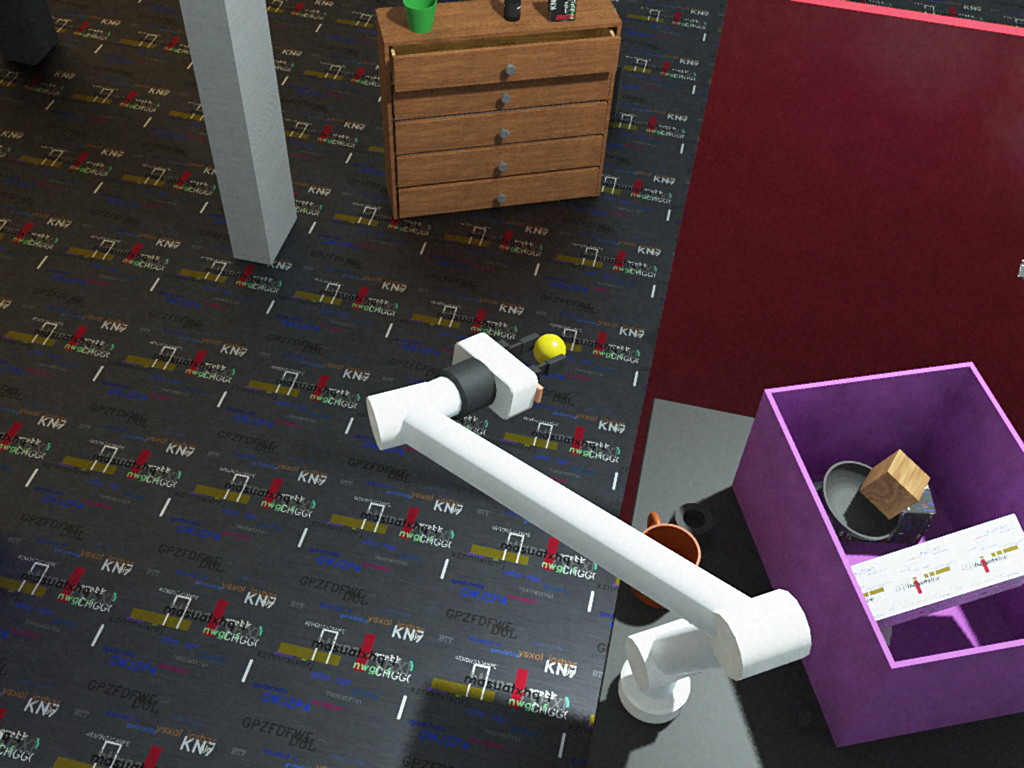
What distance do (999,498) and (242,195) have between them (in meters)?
2.110

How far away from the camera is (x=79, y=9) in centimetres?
389.1

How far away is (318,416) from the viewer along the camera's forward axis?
107.42 inches

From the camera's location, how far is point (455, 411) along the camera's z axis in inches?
51.63

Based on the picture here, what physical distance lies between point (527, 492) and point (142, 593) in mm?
1533

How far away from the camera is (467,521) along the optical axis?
2.543 m

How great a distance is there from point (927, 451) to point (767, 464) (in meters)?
0.314

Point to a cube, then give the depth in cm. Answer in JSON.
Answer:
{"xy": [894, 484], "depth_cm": 133.2}

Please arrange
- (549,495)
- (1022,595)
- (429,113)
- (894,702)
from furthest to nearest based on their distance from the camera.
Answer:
(429,113)
(1022,595)
(894,702)
(549,495)

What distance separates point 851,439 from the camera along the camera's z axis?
1541 millimetres

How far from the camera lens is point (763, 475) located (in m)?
1.458

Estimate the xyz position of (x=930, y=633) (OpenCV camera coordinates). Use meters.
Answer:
(0.559, 0.334, 1.437)

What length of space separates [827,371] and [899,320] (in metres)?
0.180

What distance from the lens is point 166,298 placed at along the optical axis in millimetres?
2974

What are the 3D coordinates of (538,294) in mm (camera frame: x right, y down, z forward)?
(75, -253, 3044)

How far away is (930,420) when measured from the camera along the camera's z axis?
1.545 m

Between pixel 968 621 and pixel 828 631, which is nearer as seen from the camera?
pixel 828 631

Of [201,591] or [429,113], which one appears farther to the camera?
[429,113]
